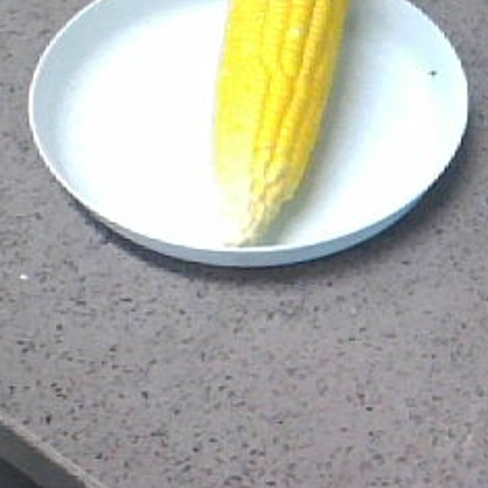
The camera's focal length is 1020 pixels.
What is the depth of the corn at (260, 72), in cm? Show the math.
Actual span ~ 4.6 cm
Endpoints: (221, 66), (331, 85)
Span in the image = sqrt((331 - 221)**2 + (85 - 66)**2) = 112 px
Distance from the camera = focal length * actual span / span in the image = 1020 * 4.6 / 112 = 41.9 cm
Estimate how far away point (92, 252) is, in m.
0.409
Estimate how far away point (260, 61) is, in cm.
41.0
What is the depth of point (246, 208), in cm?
39.2
